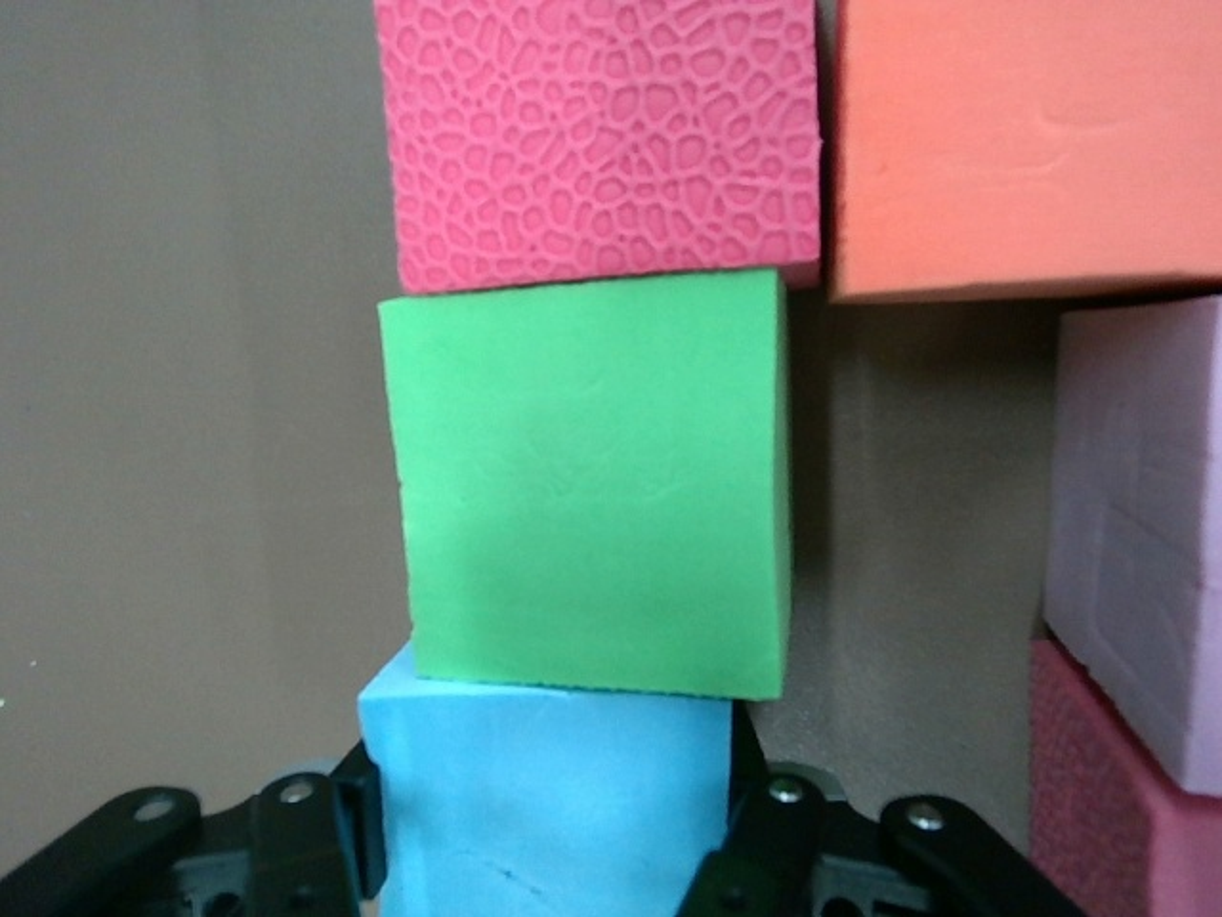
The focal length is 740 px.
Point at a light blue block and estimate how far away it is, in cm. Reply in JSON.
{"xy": [537, 801], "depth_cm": 11.5}
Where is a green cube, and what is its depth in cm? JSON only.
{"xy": [592, 447], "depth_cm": 10.4}
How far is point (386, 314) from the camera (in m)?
0.111
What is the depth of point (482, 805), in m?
0.117
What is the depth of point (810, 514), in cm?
15.8
